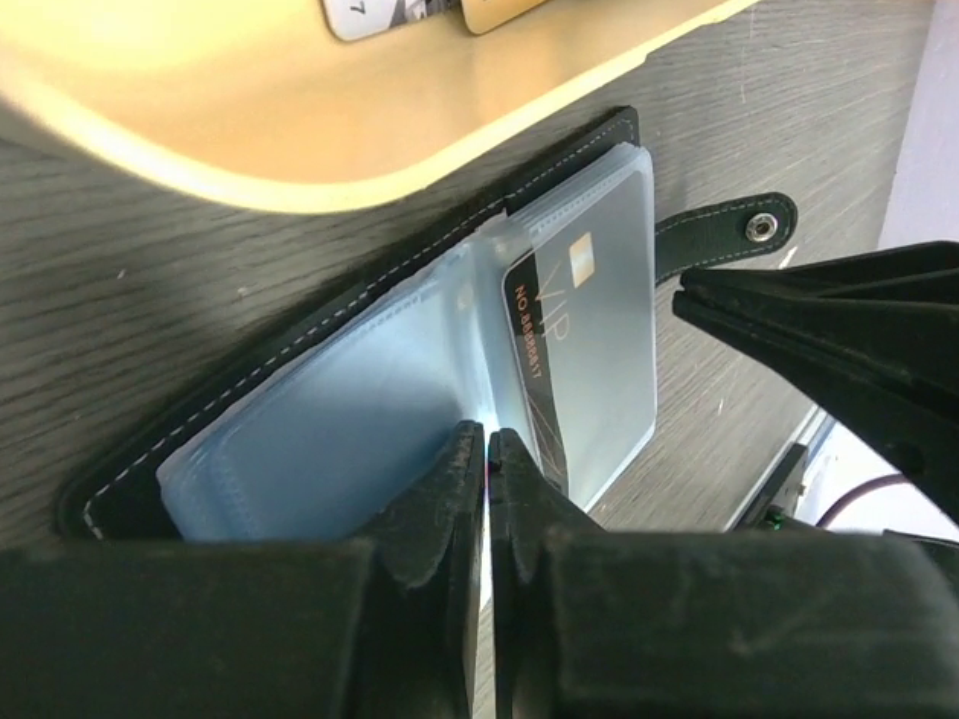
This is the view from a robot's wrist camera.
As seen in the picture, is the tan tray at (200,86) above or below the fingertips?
above
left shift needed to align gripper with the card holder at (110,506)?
yes
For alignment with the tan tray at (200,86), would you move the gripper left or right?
left
